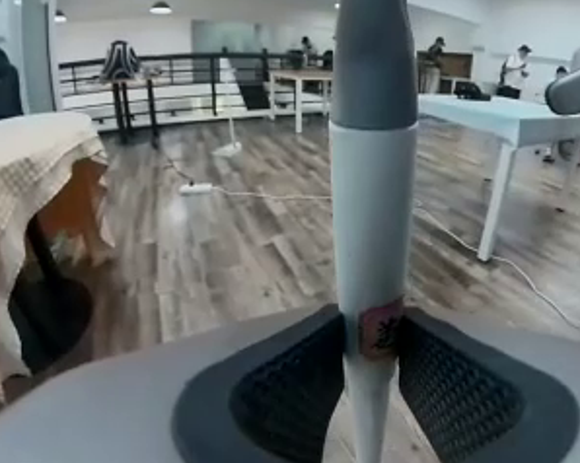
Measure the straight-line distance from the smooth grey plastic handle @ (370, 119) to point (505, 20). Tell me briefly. The distance separating the smooth grey plastic handle @ (370, 119) and point (505, 20) is roughly 22.0 ft.
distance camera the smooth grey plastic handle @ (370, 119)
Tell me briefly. The distance from the camera to the smooth grey plastic handle @ (370, 119) is 0.2 ft.
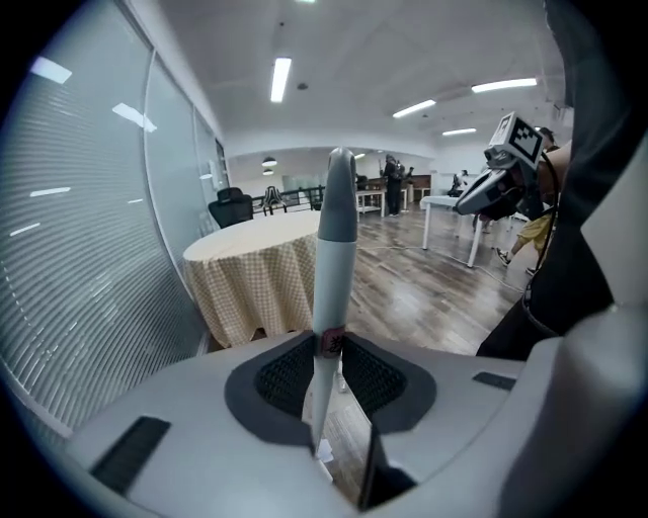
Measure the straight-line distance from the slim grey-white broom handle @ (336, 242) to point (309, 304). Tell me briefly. The distance separating the slim grey-white broom handle @ (336, 242) and point (309, 304) is roughly 2.4 ft.
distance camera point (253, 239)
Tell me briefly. The distance from the camera to point (253, 239) is 2.3 ft.
